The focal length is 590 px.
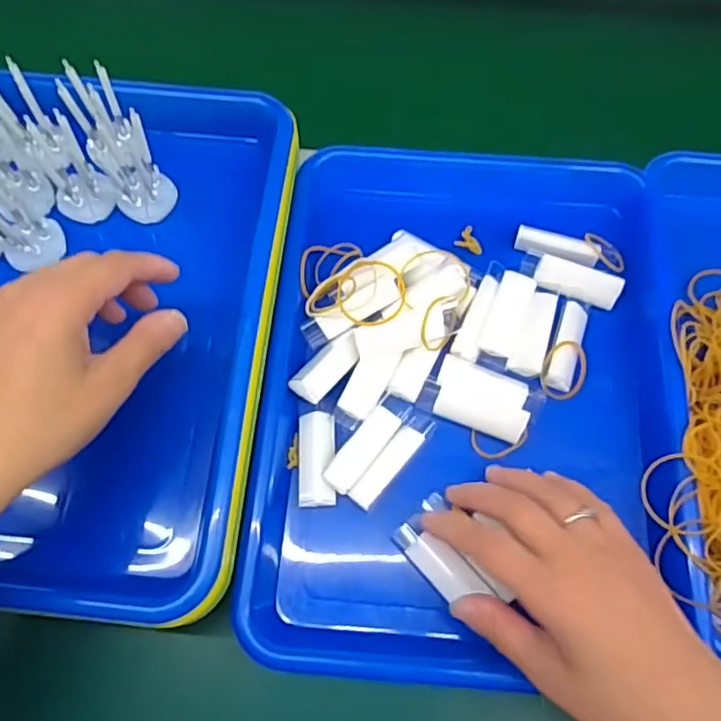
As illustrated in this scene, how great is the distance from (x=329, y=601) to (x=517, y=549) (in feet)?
0.378

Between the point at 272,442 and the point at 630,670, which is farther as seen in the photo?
the point at 272,442

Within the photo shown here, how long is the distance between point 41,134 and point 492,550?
37.2cm

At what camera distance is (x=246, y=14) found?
1.693 m

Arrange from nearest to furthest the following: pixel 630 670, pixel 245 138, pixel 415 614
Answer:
pixel 630 670 → pixel 415 614 → pixel 245 138

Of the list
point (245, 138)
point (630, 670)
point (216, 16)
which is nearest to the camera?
point (630, 670)

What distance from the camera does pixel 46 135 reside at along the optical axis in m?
0.384

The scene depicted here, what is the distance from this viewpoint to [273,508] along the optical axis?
33.7 cm

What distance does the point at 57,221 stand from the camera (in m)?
0.386

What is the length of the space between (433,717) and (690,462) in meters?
0.224

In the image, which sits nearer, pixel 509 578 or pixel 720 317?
pixel 509 578

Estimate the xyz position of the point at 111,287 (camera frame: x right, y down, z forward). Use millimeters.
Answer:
(-119, -35, 282)

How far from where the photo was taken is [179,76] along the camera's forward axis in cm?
158.4

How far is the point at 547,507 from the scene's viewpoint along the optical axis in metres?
0.297

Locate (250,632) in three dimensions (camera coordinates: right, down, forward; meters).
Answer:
(-0.057, 0.140, 0.300)

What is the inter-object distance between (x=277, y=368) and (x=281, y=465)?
0.190 ft

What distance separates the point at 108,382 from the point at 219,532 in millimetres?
92

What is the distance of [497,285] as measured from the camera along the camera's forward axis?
1.260 ft

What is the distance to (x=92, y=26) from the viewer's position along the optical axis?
1.408 meters

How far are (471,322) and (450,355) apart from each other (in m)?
0.025

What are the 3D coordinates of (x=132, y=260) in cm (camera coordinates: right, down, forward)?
(-11.5, -5.0, 29.8)

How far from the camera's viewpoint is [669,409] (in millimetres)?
346

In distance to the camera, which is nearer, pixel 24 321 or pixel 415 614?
pixel 24 321
